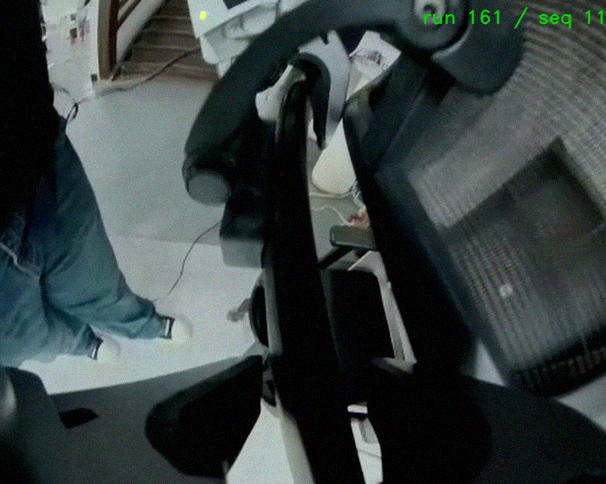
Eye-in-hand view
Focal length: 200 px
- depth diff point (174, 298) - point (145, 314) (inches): 8.3
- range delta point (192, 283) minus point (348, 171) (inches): -11.4
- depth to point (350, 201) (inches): 57.9
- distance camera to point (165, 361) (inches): 30.6
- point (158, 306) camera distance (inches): 35.3
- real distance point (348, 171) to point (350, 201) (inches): 9.4
